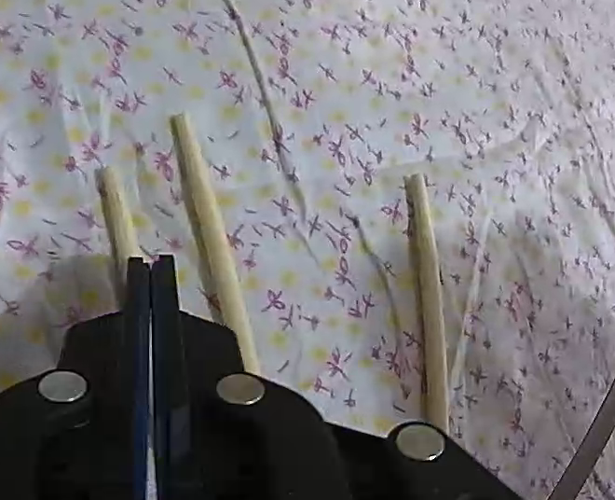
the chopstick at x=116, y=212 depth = 5.5 inches
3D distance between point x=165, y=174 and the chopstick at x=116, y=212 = 0.7 inches
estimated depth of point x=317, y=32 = 7.4 inches
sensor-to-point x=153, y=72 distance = 6.1 inches
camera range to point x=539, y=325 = 7.8 inches
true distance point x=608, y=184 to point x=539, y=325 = 3.7 inches
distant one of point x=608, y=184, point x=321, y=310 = point x=608, y=184
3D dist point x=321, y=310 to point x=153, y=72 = 3.2 inches
